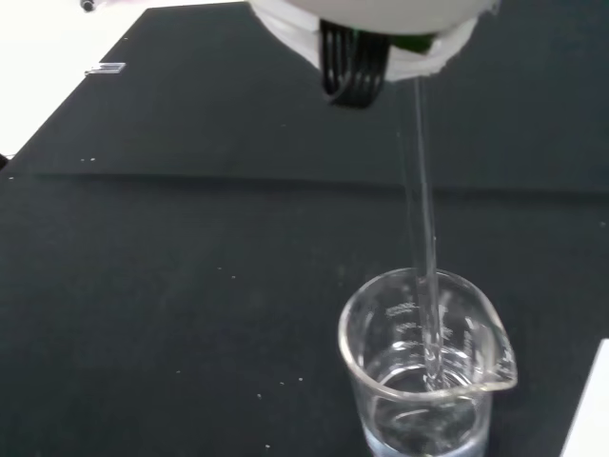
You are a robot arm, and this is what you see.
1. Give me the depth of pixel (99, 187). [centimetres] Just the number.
52.2
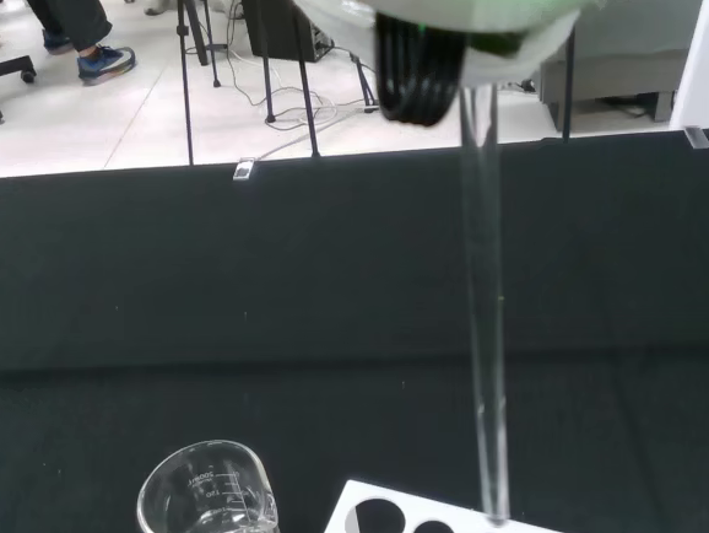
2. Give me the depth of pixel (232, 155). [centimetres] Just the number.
236.2
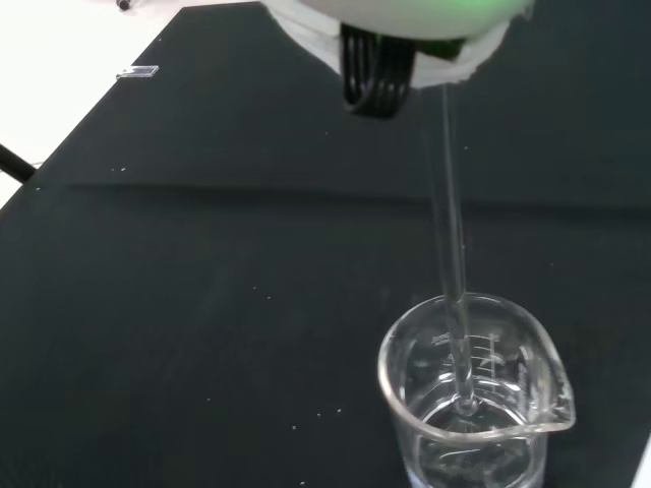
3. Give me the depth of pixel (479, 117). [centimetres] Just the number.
50.7
